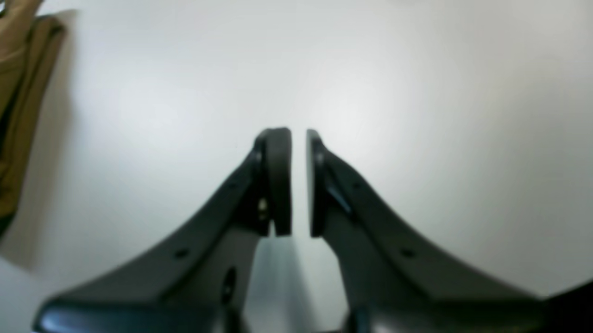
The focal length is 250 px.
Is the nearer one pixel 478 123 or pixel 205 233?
pixel 205 233

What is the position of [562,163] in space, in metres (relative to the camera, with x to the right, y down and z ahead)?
(0.181, -0.002, 0.171)

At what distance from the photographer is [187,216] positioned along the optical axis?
0.164 m

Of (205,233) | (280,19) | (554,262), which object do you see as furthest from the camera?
(280,19)

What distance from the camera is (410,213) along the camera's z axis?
0.164 m

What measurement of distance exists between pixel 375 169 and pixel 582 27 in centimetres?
21.9

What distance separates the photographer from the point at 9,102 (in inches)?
7.32

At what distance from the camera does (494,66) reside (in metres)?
0.194

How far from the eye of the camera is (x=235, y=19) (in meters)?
0.212

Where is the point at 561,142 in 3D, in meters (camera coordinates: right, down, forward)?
(0.185, -0.017, 0.175)

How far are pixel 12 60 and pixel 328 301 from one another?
0.933ft

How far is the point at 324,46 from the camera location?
7.96 inches

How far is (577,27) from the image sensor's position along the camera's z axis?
20.4cm

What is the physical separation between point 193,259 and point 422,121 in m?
0.178

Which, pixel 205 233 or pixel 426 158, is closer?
pixel 205 233

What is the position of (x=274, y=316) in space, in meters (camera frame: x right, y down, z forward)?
(-0.013, 0.088, 0.148)

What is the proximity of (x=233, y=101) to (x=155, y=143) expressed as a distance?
0.064 metres

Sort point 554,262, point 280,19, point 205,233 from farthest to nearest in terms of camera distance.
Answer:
1. point 280,19
2. point 554,262
3. point 205,233

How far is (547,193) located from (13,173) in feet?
1.204

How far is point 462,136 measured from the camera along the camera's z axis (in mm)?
178

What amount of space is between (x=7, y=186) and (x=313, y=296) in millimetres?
221

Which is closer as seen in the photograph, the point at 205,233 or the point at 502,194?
the point at 205,233

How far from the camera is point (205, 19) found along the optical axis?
213mm
